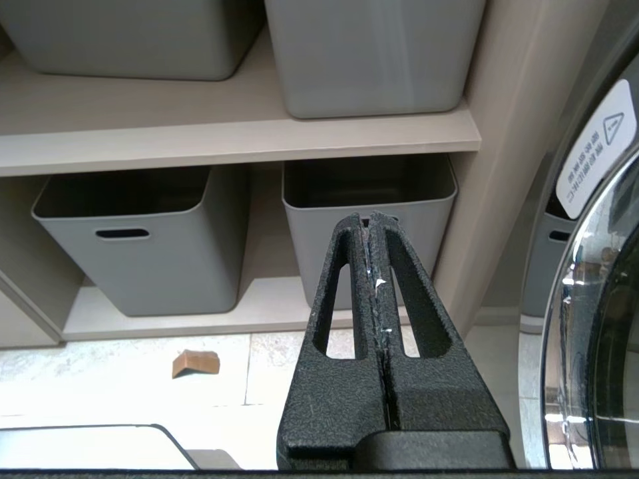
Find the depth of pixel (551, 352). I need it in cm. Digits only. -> 35.1
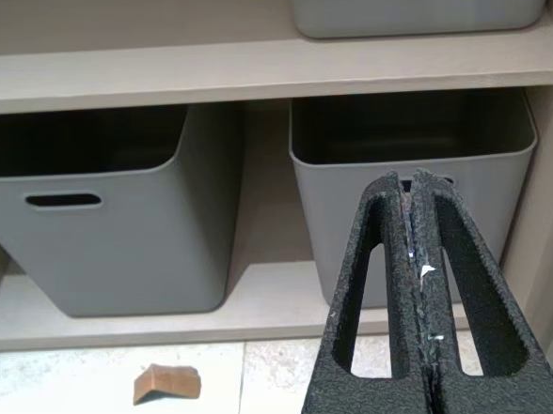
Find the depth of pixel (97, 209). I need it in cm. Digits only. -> 69.0
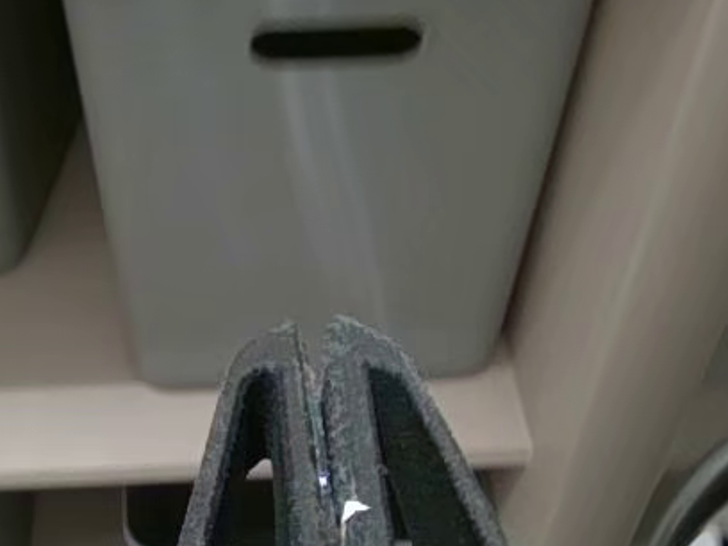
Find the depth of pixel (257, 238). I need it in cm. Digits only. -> 62.9
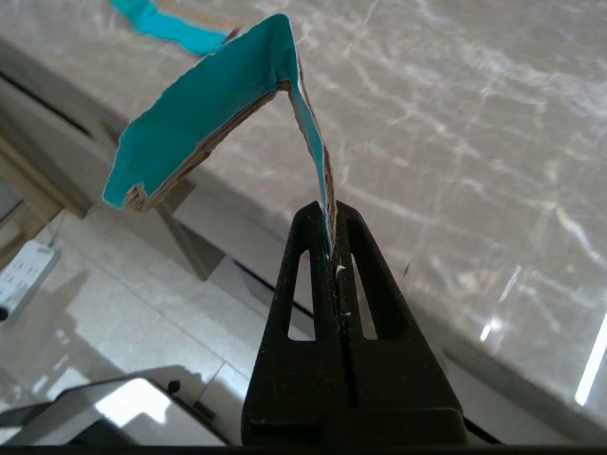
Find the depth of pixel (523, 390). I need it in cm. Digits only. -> 23.0
